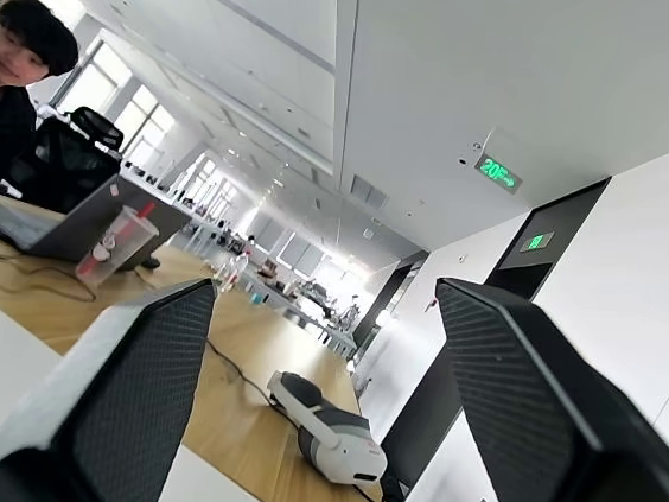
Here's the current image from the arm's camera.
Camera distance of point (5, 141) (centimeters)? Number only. 104.1
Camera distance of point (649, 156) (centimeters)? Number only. 194.4
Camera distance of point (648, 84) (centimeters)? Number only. 164.5
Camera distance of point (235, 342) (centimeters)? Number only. 99.9
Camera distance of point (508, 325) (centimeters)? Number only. 7.0
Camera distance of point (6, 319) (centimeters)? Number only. 46.9
